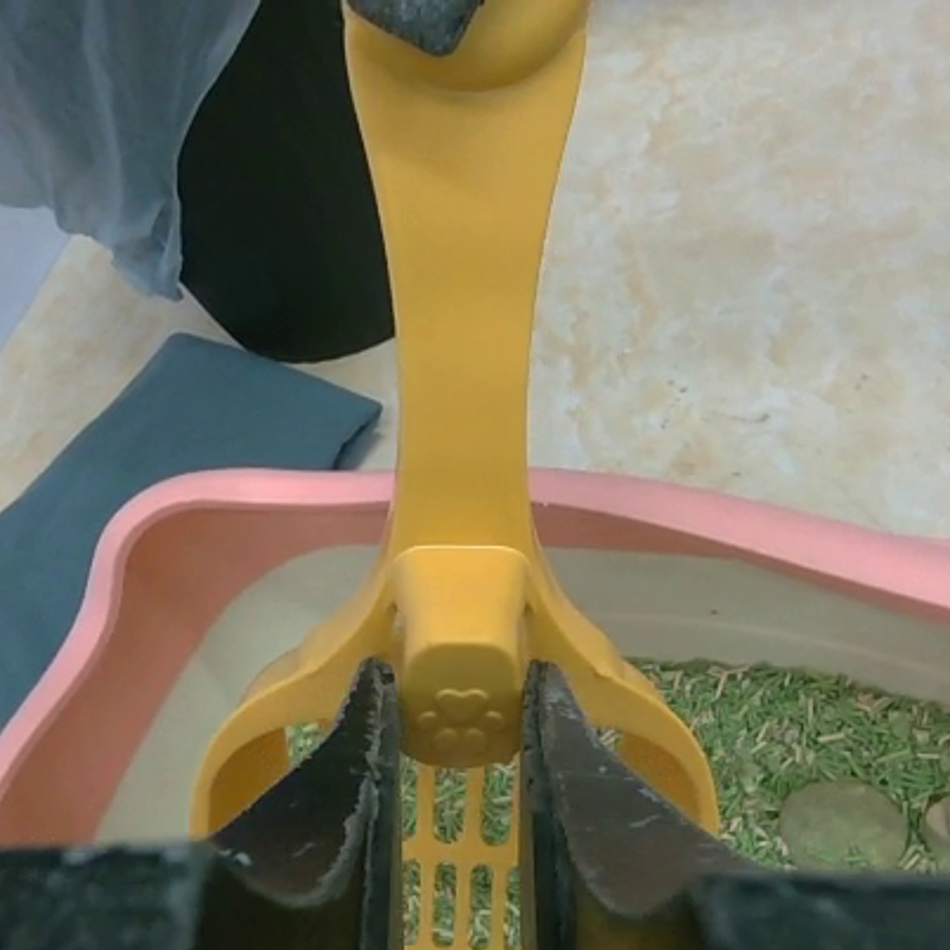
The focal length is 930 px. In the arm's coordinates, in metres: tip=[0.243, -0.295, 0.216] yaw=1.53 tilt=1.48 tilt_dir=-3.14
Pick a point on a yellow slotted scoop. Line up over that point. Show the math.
Yellow slotted scoop: pixel (462, 603)
Where the gripper would land: (471, 687)
Error right in the image: about 0.007 m
Error up in the image: about 0.002 m
Image right, in the arm's axes = (cos(yaw), sin(yaw)) = (cos(1.53), sin(1.53)) = (0.041, 0.999)
Image up, in the arm's axes = (-sin(yaw), cos(yaw)) = (-0.999, 0.041)
Move = error right * image right + error up * image up = 0.007 * (0.041, 0.999) + 0.002 * (-0.999, 0.041) = (-0.002, 0.007) m
Target = tip + move = (0.243, -0.295) + (-0.002, 0.007) = (0.241, -0.288) m
Distance to move = sqrt((-0.002)^2 + 0.007^2) = 0.007 m
Lined up already (within 0.02 m)? 0.007 < 0.02, so yes
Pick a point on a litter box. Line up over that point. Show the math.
Litter box: pixel (220, 565)
Where the gripper would land: (471, 687)
Error right in the image: about -0.122 m
Error up in the image: about 0.101 m
Image right, in the arm's axes = (cos(yaw), sin(yaw)) = (cos(1.53), sin(1.53)) = (0.041, 0.999)
Image up, in the arm's axes = (-sin(yaw), cos(yaw)) = (-0.999, 0.041)
Move = error right * image right + error up * image up = -0.122 * (0.041, 0.999) + 0.101 * (-0.999, 0.041) = (-0.106, -0.118) m
Target = tip + move = (0.243, -0.295) + (-0.106, -0.118) = (0.137, -0.413) m
Distance to move = sqrt((-0.106)^2 + (-0.118)^2) = 0.159 m
Lined up already (within 0.02 m)? 0.159 >= 0.02, so no
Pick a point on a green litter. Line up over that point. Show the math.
Green litter: pixel (776, 731)
Where the gripper would land: (471, 687)
Error right in the image: about 0.031 m
Error up in the image: about 0.062 m (measured in the arm's xy plane; from this camera angle, the point appears below the landing spot)
Image right, in the arm's axes = (cos(yaw), sin(yaw)) = (cos(1.53), sin(1.53)) = (0.041, 0.999)
Image up, in the arm's axes = (-sin(yaw), cos(yaw)) = (-0.999, 0.041)
Move = error right * image right + error up * image up = 0.031 * (0.041, 0.999) + 0.062 * (-0.999, 0.041) = (-0.061, 0.034) m
Target = tip + move = (0.243, -0.295) + (-0.061, 0.034) = (0.182, -0.261) m
Distance to move = sqrt((-0.061)^2 + 0.034^2) = 0.070 m
Lined up already (within 0.02 m)? 0.070 >= 0.02, so no
